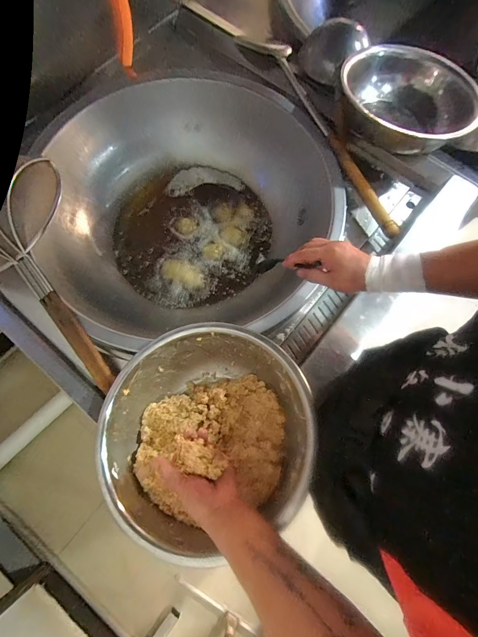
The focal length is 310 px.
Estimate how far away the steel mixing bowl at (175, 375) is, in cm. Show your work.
Opposite edges: (207, 322), (207, 566)
Actual span ≈ 44.6 cm
Span in the image = 566 - 322 = 244 px
Depth = focal length * actual span / span in the image = 310 * 44.6 / 244 = 56.7 cm
